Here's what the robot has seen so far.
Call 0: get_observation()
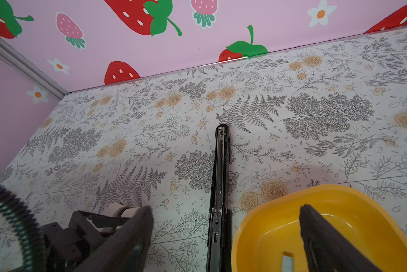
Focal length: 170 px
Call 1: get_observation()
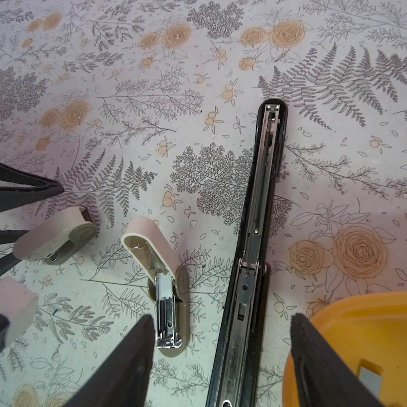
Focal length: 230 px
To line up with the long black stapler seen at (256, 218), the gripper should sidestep right.
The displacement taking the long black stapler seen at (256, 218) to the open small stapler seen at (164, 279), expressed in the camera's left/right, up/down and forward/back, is 3.0 inches left, 1.9 inches down and 0.2 inches forward.
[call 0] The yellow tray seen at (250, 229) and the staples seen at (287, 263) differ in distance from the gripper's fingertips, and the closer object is the yellow tray.
